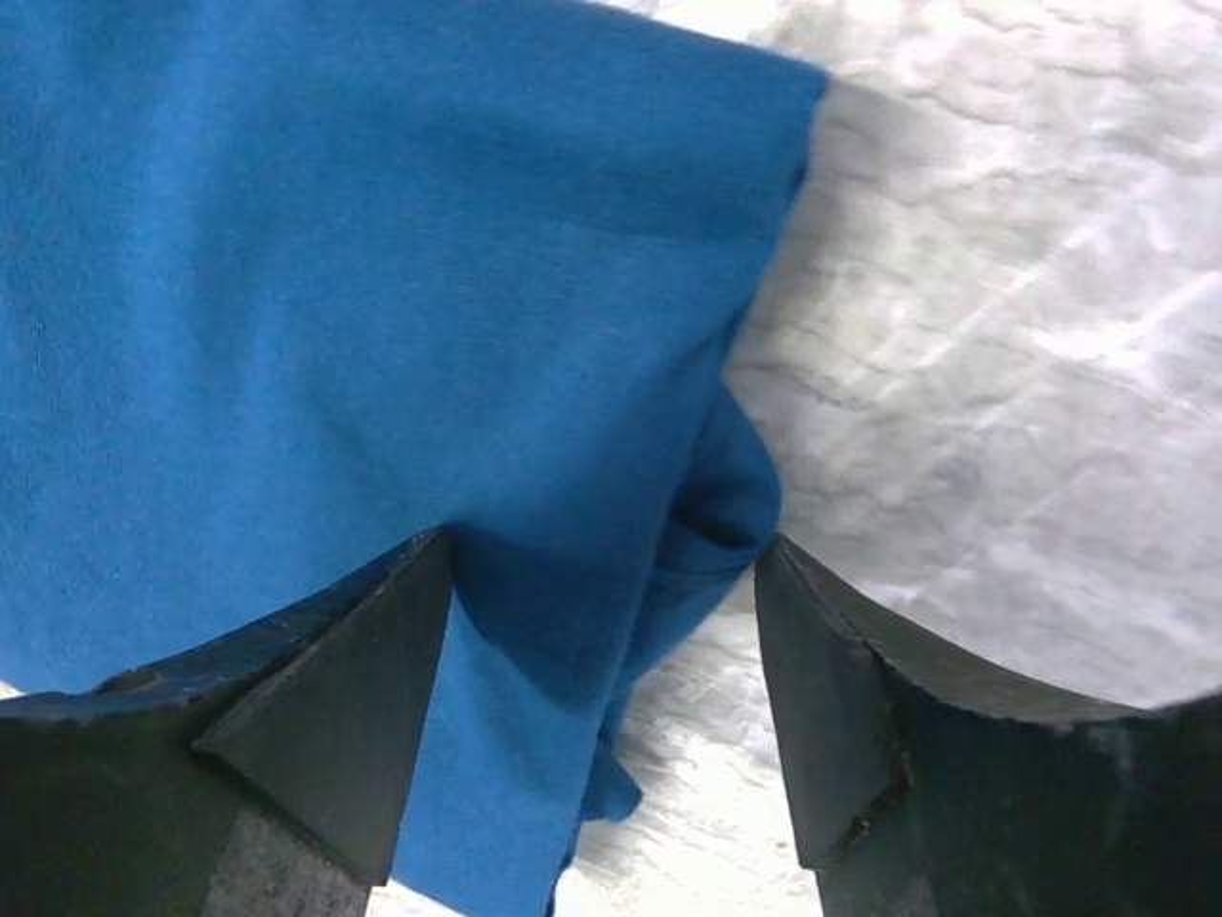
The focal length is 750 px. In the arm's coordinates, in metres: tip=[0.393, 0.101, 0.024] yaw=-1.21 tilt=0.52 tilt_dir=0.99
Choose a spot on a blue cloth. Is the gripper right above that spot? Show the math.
Blue cloth: pixel (367, 272)
Spot straight below the gripper: (599, 547)
Offset right in the picture ~ -0.036 m
Offset up in the picture ~ 0.054 m
Picture right, in the arm's axes = (cos(yaw), sin(yaw)) = (cos(-1.21), sin(-1.21)) = (0.353, -0.936)
Picture up, in the arm's axes = (-sin(yaw), cos(yaw)) = (0.936, 0.353)
Move = offset right * picture right + offset up * picture up = -0.036 * (0.353, -0.936) + 0.054 * (0.936, 0.353) = (0.038, 0.053) m
Target = tip + move = (0.393, 0.101) + (0.038, 0.053) = (0.431, 0.154) m
Length of the move = sqrt(0.038**2 + 0.053**2) = 0.065 m
Lined up (within 0.02 m)? 0.065 >= 0.02, so no
